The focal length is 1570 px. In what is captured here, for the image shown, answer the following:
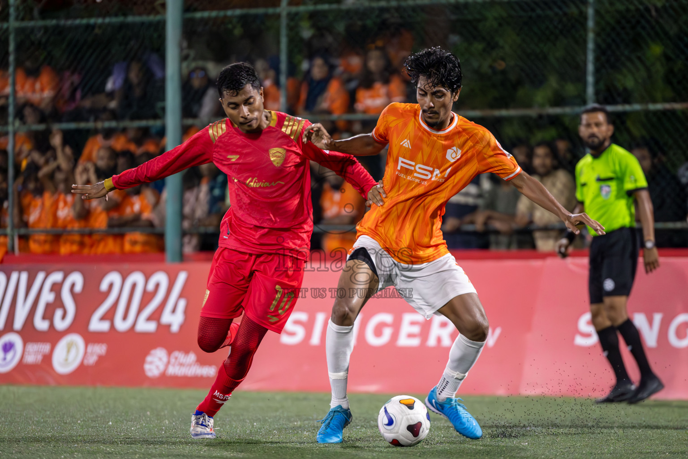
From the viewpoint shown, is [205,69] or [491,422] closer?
[491,422]

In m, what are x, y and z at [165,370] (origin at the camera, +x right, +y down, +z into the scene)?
(-1.76, 1.39, 15.53)

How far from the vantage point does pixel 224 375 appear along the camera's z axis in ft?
31.7

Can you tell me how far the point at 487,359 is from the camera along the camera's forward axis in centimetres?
1457

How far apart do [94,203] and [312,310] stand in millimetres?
4273

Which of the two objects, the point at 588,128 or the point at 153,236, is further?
the point at 153,236

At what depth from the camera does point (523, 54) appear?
663 inches

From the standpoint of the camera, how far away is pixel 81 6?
60.4 feet

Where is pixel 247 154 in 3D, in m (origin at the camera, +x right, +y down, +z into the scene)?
(-0.60, -0.46, 9.69)

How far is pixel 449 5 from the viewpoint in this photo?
1683cm

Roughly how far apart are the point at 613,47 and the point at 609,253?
314 cm

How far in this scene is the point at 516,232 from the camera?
16.0 meters

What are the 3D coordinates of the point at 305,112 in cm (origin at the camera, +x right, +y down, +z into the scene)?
(-43, -131, 1767)

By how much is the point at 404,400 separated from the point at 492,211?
7.93m

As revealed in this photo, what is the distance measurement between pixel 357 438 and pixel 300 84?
31.5 ft

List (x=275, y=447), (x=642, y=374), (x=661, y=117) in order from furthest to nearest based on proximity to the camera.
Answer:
(x=661, y=117)
(x=642, y=374)
(x=275, y=447)

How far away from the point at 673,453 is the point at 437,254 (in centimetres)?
201

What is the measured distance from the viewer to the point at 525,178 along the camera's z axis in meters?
9.57

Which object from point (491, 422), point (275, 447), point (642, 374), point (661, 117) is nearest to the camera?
point (275, 447)

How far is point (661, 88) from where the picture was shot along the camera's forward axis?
16.3m

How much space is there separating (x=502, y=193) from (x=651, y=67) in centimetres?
208

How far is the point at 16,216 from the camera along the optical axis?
18.4 m

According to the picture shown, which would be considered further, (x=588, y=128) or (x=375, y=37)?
(x=375, y=37)
